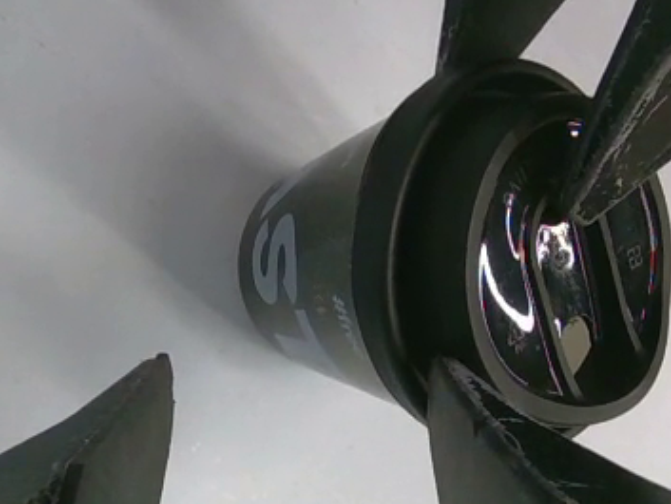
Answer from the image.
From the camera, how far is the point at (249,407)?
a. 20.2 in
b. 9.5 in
b. 9.5 in
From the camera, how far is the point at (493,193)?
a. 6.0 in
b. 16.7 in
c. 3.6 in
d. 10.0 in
a. 6.0 in
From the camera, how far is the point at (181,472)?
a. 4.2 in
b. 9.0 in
b. 9.0 in
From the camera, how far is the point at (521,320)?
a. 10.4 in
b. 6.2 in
b. 6.2 in
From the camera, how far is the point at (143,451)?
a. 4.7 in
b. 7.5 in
a. 4.7 in
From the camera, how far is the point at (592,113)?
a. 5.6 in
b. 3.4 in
a. 5.6 in
